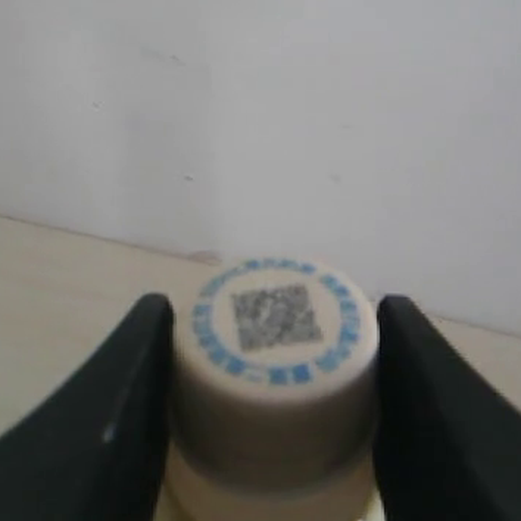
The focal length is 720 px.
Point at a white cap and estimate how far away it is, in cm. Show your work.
Location: (275, 342)
Edges: (272, 491), (277, 258)
Apparent size = sqrt((277 - 272)^2 + (491 - 258)^2) = 233 px
Real size: about 3.2 cm
Depth = focal length * real size / apparent size = 720 * 3.2 / 233 = 9.9 cm
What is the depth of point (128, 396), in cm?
8.6
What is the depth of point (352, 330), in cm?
9.9
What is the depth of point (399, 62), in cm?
40.0
